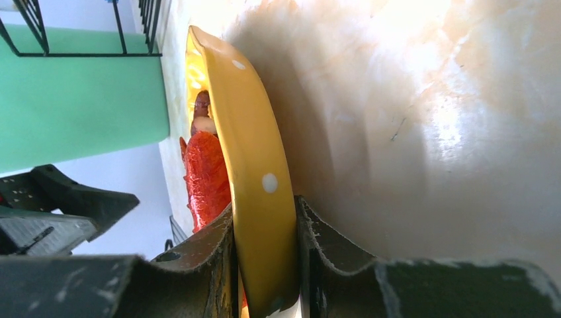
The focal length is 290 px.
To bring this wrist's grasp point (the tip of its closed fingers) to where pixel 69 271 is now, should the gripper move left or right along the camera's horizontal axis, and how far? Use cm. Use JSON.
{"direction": "left", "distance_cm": 2.0}

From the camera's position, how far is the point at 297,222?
10.9cm

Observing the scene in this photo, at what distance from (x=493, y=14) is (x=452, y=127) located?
2.8 cm

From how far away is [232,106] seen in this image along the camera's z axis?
101 mm

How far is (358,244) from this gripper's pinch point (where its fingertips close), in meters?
0.049

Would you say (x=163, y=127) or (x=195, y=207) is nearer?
(x=195, y=207)

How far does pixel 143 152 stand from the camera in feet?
2.334

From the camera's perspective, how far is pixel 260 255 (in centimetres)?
9.8

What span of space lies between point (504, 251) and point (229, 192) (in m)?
0.115

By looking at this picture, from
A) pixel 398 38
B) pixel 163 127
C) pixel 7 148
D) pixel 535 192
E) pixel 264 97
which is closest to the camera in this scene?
pixel 535 192

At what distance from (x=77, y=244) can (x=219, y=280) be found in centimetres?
24.1

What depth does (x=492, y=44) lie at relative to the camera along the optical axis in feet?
0.216

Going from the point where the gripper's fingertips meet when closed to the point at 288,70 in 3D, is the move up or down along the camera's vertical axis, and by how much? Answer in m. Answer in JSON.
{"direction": "up", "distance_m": 0.065}

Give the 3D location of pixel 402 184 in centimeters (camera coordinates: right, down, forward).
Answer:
(4.1, 0.8, 9.5)

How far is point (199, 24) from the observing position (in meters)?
0.251

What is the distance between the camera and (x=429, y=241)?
90 millimetres

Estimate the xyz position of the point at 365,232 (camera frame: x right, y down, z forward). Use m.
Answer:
(0.034, 0.029, 0.116)

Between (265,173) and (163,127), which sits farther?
(163,127)

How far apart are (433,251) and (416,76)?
54 millimetres

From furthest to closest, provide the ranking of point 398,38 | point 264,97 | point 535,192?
point 264,97 > point 398,38 > point 535,192

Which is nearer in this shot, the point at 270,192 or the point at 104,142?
the point at 270,192

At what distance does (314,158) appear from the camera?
0.449 feet

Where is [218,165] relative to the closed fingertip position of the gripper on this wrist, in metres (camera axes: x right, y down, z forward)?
(-0.029, -0.018, 0.004)

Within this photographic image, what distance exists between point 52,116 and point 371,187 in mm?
453

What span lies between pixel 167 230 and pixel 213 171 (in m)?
0.686

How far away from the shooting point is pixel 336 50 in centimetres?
11.1

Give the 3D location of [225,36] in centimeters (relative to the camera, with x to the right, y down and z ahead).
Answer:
(-4.0, -9.0, 20.6)
